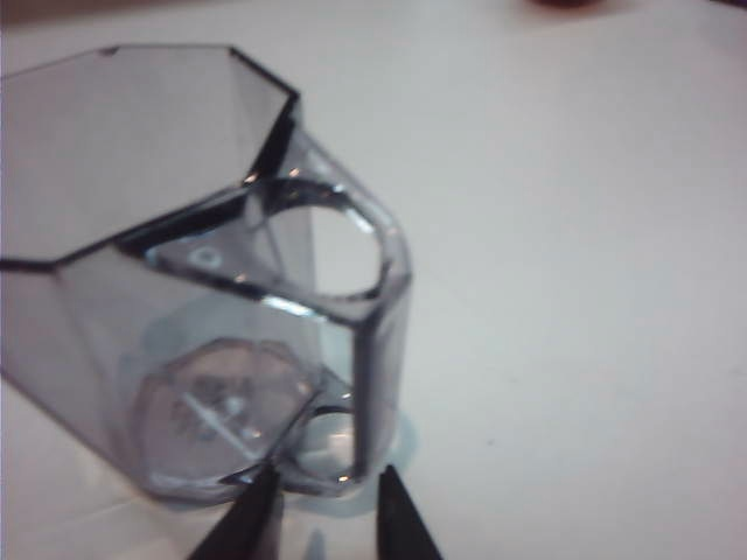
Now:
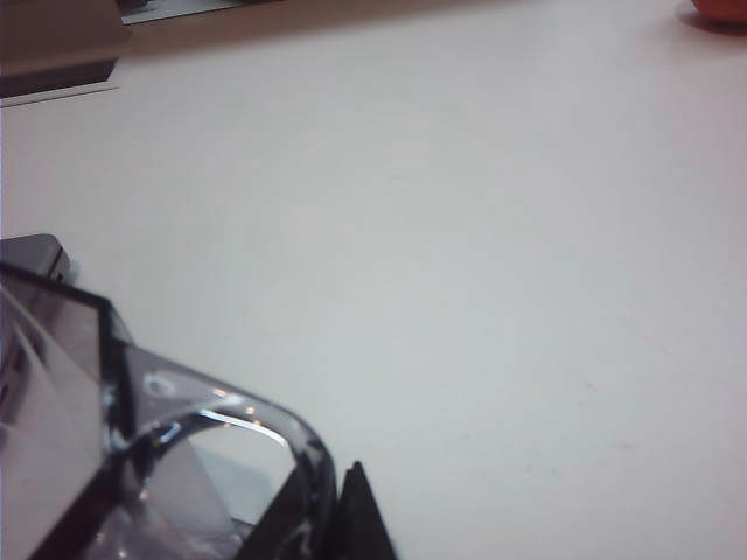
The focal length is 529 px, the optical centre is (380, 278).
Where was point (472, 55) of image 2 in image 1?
[314, 33]
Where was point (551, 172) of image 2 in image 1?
[370, 135]
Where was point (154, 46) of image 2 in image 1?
out of view
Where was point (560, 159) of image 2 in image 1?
[380, 123]
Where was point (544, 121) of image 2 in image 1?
[371, 91]
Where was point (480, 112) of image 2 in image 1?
[313, 84]
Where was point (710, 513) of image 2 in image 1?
[457, 412]
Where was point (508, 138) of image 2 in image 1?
[335, 106]
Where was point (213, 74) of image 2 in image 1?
[49, 54]
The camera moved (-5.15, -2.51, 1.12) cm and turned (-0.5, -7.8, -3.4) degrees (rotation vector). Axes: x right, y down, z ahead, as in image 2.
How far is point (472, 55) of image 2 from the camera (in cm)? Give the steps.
Same point in image 1: (314, 33)
Lens distortion: small
With the camera's turn undone = (314, 33) rotated by (0.5, 7.8, 3.4) degrees = (401, 27)
Parallax in x = 401 − 472 = -71 px
Pixels from centre = 401 − 380 = 21 px
Depth = (focal length × move right − pixels from centre × move ahead) / parallax = (529 × (-5.15) − 21 × 1.12) / (-71) = (-2724.35 − 23.52) / (-71) = -2747.87 / (-71) = 38.7 cm
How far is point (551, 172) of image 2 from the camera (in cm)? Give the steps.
Same point in image 1: (370, 135)
Lens distortion: small
With the camera's turn undone = (370, 135) rotated by (0.5, 7.8, 3.4) degrees = (451, 131)
Parallax in x = 451 − 551 = -100 px
Pixels from centre = 451 − 380 = 71 px
Depth = (focal length × move right − pixels from centre × move ahead) / parallax = (529 × (-5.15) − 71 × 1.12) / (-100) = (-2724.35 − 79.52) / (-100) = -2803.87 / (-100) = 28.0 cm
